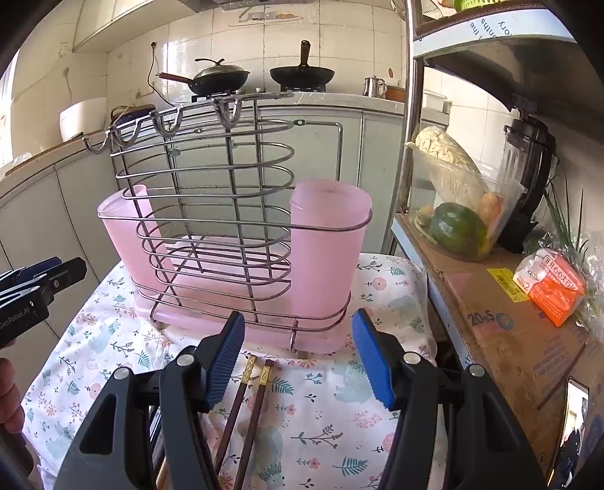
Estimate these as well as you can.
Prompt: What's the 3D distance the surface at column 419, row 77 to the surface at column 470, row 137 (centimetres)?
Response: Around 49.7 centimetres, point to point.

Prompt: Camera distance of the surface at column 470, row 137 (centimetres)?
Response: Close to 59.9 centimetres.

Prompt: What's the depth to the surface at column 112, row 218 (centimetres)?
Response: It's about 17.2 centimetres away.

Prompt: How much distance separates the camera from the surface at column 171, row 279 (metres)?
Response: It's 0.272 metres away.

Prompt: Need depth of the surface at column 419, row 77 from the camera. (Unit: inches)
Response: About 12.2 inches from the camera.

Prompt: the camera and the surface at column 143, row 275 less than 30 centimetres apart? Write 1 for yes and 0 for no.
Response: 1

